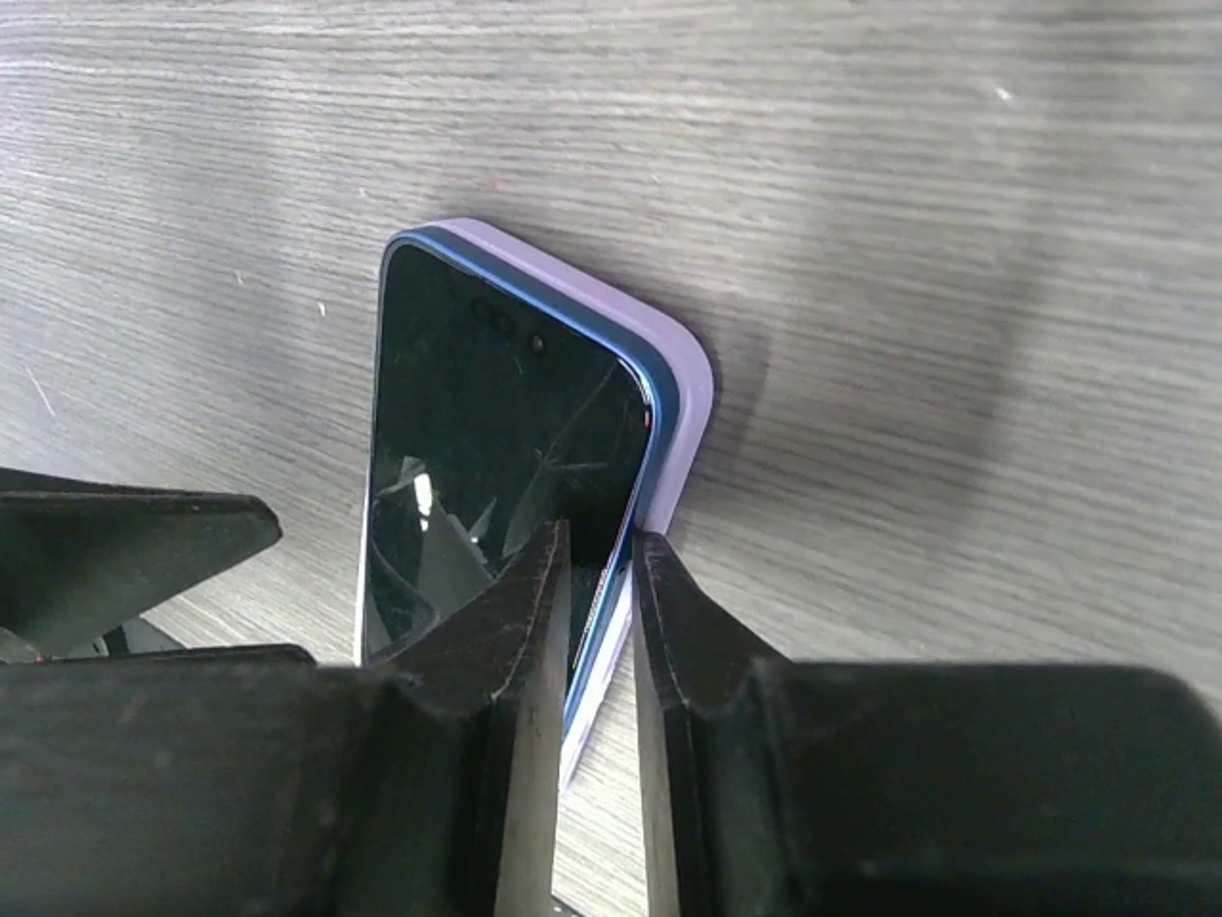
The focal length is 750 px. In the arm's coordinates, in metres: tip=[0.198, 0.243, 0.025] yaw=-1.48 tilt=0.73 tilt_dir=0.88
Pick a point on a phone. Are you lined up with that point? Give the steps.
Phone: pixel (541, 396)
Going straight down, the gripper lands at: (599, 547)
Offset right in the image: about -0.009 m
Offset up in the image: about 0.032 m
Image right, in the arm's axes = (cos(yaw), sin(yaw)) = (cos(-1.48), sin(-1.48)) = (0.091, -0.996)
Image up, in the arm's axes = (-sin(yaw), cos(yaw)) = (0.996, 0.091)
Move = offset right * image right + offset up * image up = -0.009 * (0.091, -0.996) + 0.032 * (0.996, 0.091) = (0.031, 0.012) m
Target = tip + move = (0.198, 0.243) + (0.031, 0.012) = (0.229, 0.255) m
Length of the move = sqrt(0.031^2 + 0.012^2) = 0.033 m
Lined up (within 0.02 m)? 0.033 >= 0.02, so no
